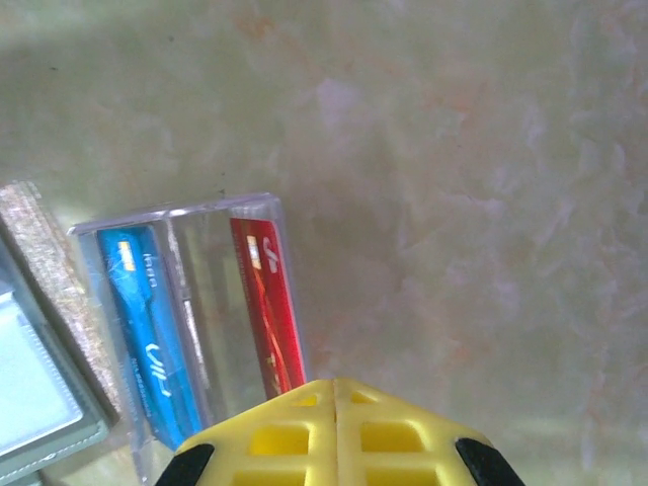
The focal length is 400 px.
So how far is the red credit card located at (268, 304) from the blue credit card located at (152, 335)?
4.3 cm.
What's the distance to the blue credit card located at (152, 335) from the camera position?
14.1 cm.
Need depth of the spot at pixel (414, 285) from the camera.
18.2 cm.
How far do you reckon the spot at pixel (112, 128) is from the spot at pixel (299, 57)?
8.2 cm.
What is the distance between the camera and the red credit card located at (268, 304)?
14.8 cm.
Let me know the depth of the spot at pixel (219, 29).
15.8 cm.
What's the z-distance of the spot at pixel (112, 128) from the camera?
16.0 cm.
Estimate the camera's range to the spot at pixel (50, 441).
17.1 cm.
